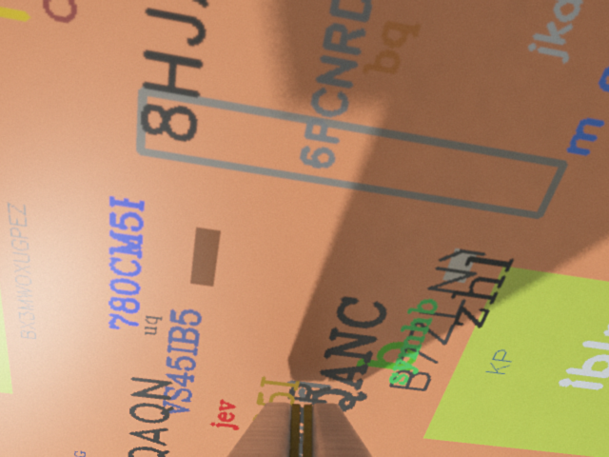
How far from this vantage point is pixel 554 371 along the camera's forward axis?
0.134 meters

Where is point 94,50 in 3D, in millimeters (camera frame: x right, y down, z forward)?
(-31, -27, 94)

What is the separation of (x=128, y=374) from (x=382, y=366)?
0.179 ft

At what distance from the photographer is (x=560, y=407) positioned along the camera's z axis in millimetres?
141

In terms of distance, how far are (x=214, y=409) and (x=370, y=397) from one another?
1.39 inches

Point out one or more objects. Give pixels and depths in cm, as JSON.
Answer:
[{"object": "book", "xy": [320, 225], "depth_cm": 11.2}]

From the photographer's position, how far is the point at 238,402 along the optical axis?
0.457 ft

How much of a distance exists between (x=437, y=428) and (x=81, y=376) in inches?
3.20

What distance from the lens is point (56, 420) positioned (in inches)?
5.60

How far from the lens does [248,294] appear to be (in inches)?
4.77

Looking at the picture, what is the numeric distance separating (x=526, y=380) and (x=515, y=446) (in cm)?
2.4

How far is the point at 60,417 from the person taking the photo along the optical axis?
142mm

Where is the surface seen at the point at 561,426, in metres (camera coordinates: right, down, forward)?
(0.061, 0.047, 0.145)

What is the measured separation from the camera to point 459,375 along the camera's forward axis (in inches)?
5.30

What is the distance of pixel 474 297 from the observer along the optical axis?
0.399ft
